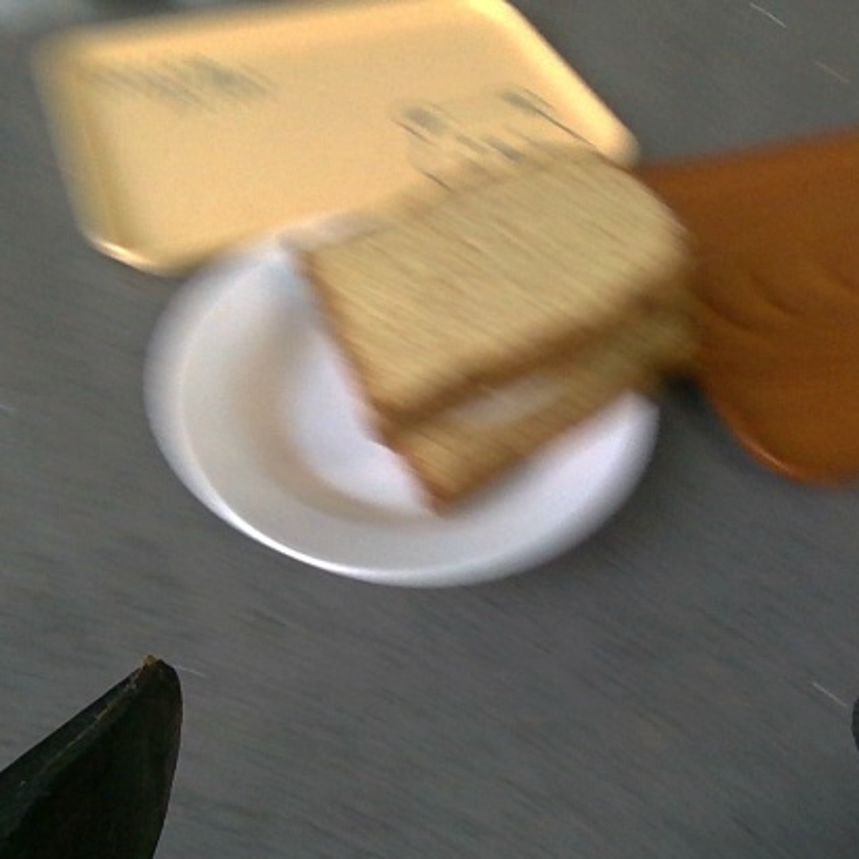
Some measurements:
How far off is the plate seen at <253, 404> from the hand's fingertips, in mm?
262 millimetres

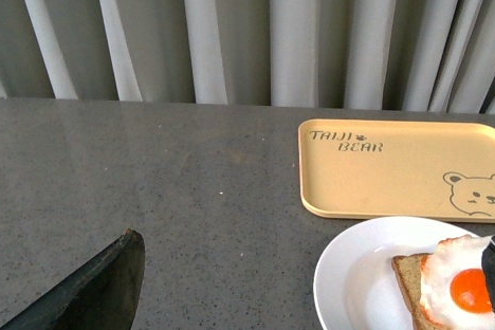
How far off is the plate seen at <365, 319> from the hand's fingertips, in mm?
301 millimetres

